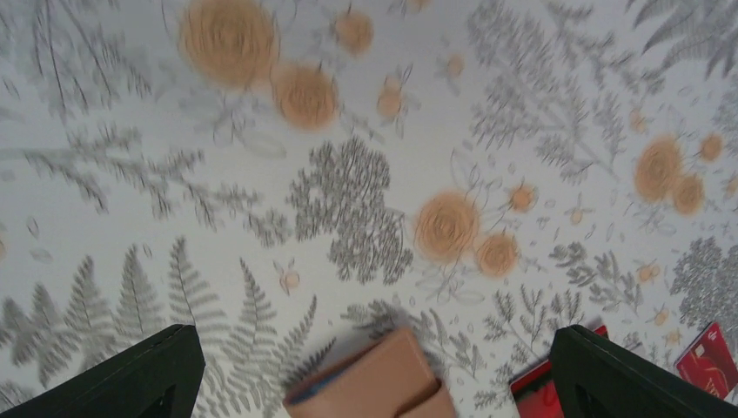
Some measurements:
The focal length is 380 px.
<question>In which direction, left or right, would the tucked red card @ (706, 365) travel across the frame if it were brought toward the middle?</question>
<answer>left</answer>
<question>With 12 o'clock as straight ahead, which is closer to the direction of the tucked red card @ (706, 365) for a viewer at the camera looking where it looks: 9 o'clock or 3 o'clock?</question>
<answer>3 o'clock</answer>
